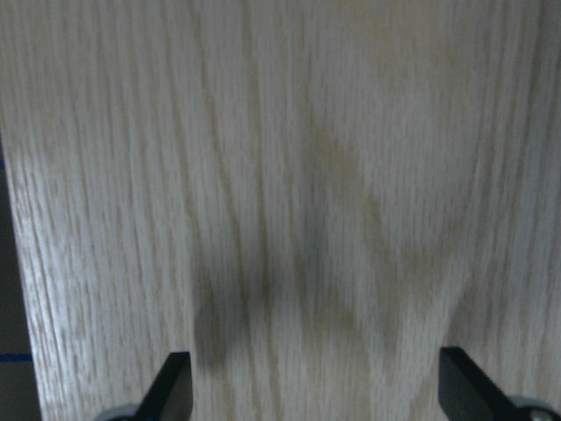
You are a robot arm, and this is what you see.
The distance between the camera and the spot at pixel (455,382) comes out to 13 centimetres.
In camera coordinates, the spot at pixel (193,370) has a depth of 17 centimetres.
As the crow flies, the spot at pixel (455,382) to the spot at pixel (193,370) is 10 centimetres.
